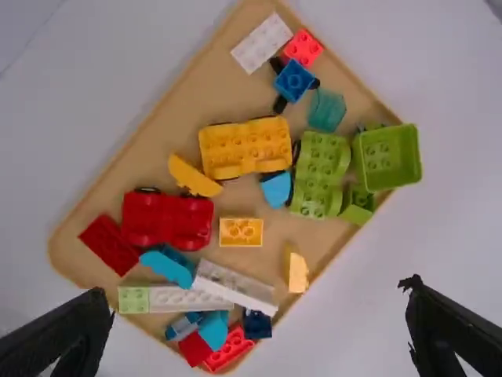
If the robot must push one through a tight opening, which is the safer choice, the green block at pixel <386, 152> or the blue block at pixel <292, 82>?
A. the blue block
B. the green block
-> A
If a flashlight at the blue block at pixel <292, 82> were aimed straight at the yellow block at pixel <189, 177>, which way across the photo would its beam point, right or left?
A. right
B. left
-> B
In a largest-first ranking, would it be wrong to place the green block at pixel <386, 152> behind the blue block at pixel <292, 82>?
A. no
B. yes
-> B
